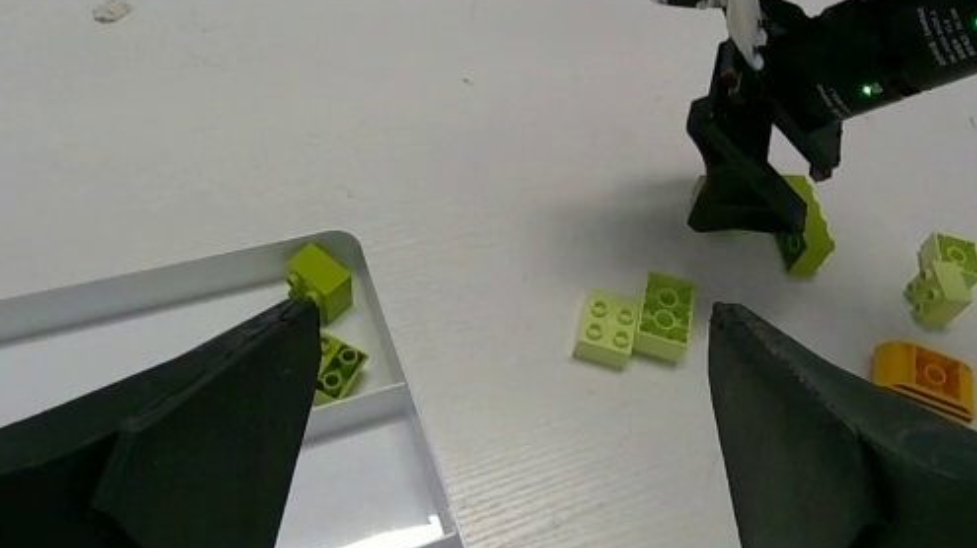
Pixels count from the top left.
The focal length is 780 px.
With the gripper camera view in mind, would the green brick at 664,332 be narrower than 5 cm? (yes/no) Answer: Yes.
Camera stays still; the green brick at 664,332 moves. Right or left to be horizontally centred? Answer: Left.
